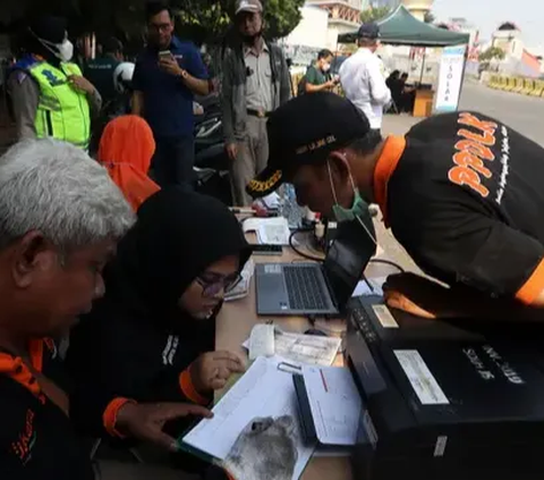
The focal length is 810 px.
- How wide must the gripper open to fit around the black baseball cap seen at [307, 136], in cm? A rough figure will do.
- 15 centimeters.
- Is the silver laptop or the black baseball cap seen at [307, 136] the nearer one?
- The black baseball cap.
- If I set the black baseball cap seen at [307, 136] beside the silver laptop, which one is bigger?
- The silver laptop.
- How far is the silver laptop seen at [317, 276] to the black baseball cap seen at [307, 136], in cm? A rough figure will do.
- 52 centimeters.
